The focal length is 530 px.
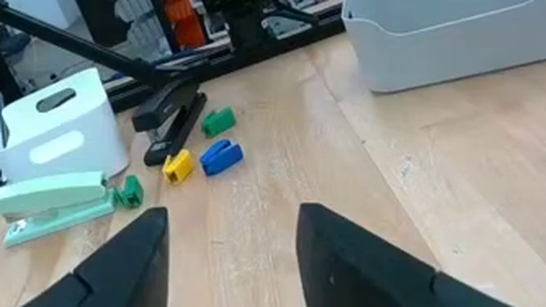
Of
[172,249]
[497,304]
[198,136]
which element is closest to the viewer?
[497,304]

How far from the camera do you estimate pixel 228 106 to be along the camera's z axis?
58.6 cm

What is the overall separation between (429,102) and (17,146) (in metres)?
0.395

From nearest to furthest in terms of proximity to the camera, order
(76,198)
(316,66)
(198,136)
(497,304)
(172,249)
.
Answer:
1. (497,304)
2. (172,249)
3. (76,198)
4. (198,136)
5. (316,66)

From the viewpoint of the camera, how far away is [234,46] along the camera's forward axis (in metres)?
0.734

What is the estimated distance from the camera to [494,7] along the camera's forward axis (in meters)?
0.593

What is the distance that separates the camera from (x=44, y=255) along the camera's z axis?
45.8 cm

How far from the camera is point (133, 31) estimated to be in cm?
276.7

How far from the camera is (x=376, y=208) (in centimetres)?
38.4

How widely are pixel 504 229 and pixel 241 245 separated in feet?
0.548

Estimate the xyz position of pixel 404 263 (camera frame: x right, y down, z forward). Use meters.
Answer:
(0.019, 0.016, 0.083)

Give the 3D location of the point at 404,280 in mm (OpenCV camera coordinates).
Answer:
(17, 17, 77)

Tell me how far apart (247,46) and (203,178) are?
0.956 ft

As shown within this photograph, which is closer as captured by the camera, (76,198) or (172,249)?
(172,249)

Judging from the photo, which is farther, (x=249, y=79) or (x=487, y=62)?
(x=249, y=79)

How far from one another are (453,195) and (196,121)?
0.330 meters

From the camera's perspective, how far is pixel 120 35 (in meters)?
4.021

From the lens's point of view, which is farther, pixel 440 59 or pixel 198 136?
pixel 198 136

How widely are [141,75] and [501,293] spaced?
0.554 m

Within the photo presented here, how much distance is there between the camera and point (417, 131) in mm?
458

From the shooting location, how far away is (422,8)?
605mm

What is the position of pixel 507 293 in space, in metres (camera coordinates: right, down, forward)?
(0.116, 0.070, 0.294)

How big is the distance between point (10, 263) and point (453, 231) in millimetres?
375
